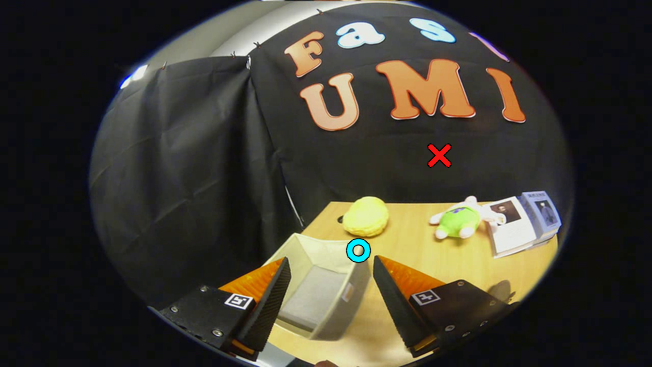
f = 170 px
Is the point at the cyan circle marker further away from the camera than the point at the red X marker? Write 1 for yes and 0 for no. 0
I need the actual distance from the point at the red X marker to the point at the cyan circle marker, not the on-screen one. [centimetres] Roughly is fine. 56
